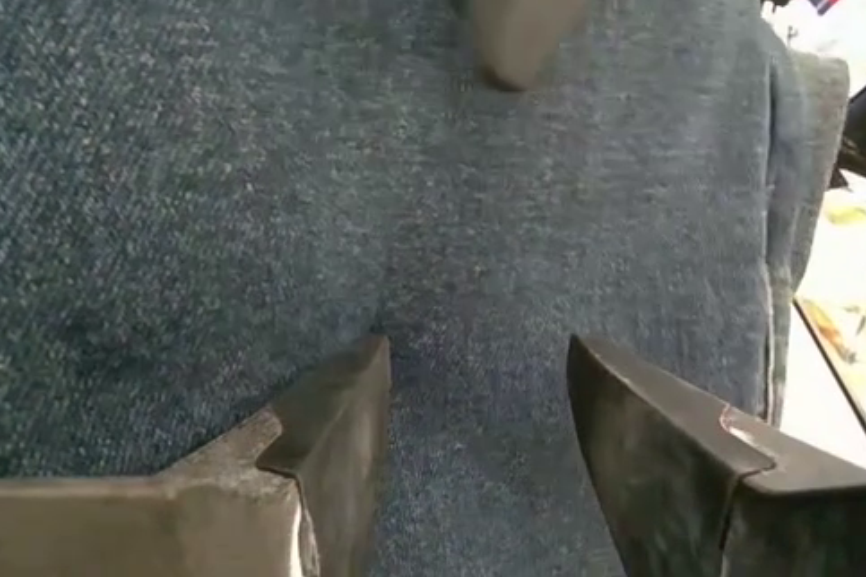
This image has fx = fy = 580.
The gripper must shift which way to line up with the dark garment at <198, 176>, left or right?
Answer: left
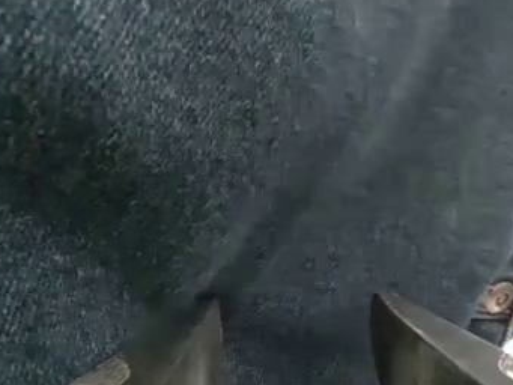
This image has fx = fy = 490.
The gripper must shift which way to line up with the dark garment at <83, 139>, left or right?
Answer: left
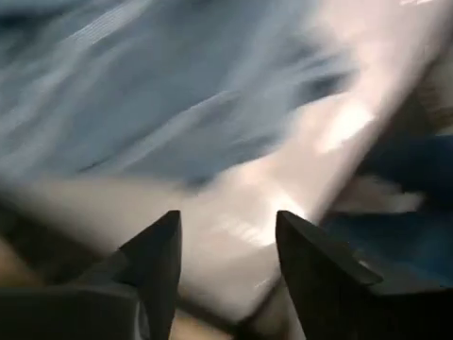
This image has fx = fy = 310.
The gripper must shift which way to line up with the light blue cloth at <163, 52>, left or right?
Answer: left
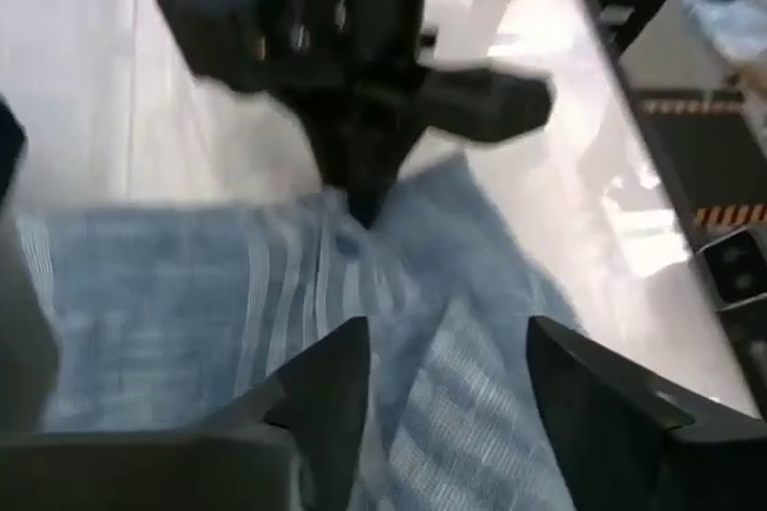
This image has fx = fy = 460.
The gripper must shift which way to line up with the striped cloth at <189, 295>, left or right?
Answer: left
